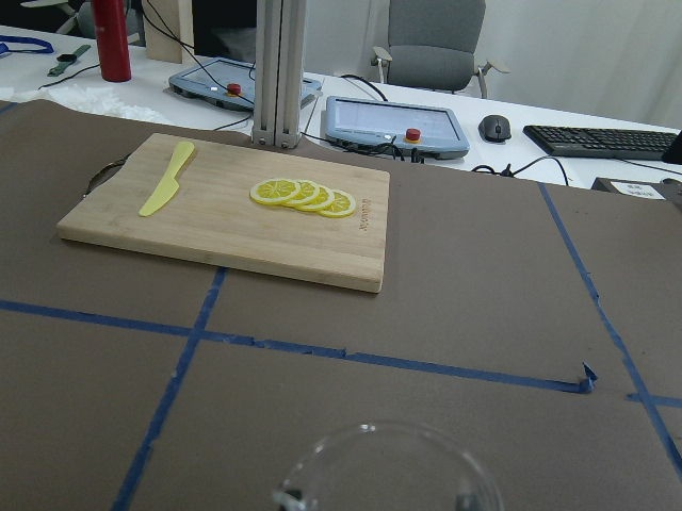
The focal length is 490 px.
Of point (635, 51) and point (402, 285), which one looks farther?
point (635, 51)

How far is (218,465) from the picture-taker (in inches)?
13.15

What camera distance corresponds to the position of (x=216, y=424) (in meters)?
0.358

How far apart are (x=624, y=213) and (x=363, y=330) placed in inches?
18.89

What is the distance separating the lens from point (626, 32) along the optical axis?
2.354 meters

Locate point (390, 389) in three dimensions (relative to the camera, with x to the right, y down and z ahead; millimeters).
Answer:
(40, 111, 404)

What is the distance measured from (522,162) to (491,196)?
41.5 centimetres

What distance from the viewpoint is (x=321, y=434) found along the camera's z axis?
1.189 ft

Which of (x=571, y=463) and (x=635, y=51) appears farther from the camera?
(x=635, y=51)

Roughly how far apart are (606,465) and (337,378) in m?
0.216

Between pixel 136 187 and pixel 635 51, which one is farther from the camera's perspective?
pixel 635 51

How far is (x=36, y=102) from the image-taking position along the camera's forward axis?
29.16 inches

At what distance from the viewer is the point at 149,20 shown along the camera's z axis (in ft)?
4.027

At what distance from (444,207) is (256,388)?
1.229 ft

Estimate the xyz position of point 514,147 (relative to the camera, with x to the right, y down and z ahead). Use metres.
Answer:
(0.387, -0.240, 1.110)

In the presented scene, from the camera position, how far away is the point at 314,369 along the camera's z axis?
0.410 metres

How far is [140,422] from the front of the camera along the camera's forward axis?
13.86 inches

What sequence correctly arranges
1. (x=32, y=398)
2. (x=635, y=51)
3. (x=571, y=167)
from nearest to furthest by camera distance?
(x=32, y=398)
(x=571, y=167)
(x=635, y=51)

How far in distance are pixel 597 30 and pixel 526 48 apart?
327 mm

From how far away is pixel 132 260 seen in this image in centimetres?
48.9

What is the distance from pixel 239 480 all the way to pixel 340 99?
95.1 centimetres

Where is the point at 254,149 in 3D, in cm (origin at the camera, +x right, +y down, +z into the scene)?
(-12.1, -14.3, 67.6)

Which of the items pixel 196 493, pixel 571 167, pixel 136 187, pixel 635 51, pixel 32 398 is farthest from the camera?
pixel 635 51
